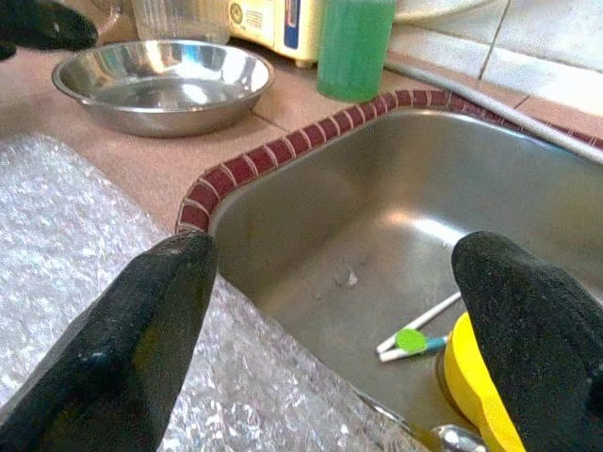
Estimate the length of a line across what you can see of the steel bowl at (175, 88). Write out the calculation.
True span ≈ 14.1 cm
Edge pixels: (58, 88), (266, 88)
Span in the image = 266 - 58 = 208 px
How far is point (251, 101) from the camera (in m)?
0.281
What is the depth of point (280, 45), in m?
0.367
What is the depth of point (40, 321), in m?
0.127
